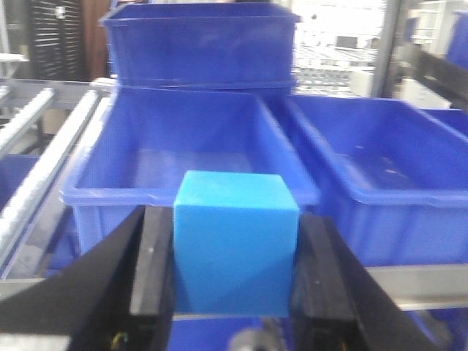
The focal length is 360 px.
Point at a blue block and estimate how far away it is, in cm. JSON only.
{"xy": [235, 233], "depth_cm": 10.1}
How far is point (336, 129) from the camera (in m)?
1.041
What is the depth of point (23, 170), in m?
1.184
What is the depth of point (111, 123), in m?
0.754
